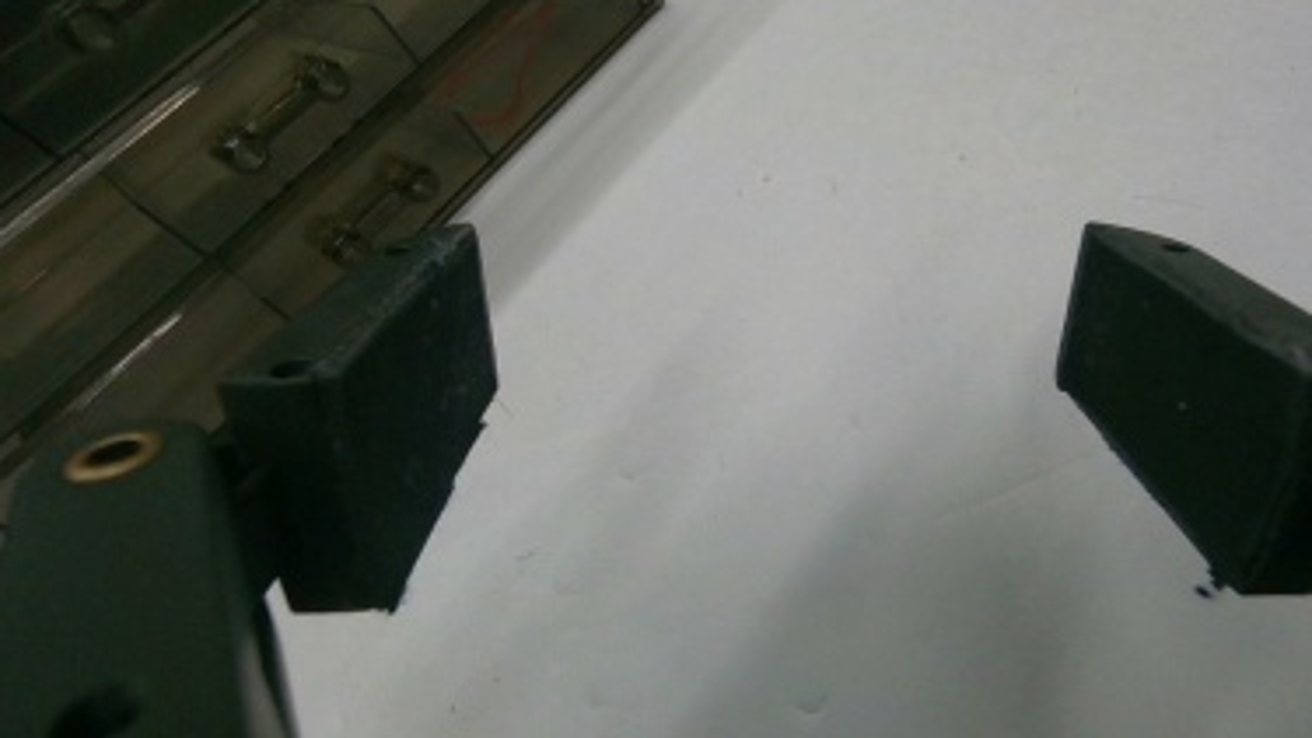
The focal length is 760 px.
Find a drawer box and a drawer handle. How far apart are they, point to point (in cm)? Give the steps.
Drawer box: at (278, 96), depth ≈ 17.9 cm
Drawer handle: at (323, 82), depth ≈ 18.2 cm
Gap in the image plane ≈ 1.0 cm
Depth gap = 18.2 - 17.9 = 0.3 cm
Straight-line distance = √(gap in the image plane² + depth gap²) = √(1.0² + 0.3²) = 1.0 cm
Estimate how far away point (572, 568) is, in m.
0.14
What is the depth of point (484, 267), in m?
0.20
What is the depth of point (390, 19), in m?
0.19
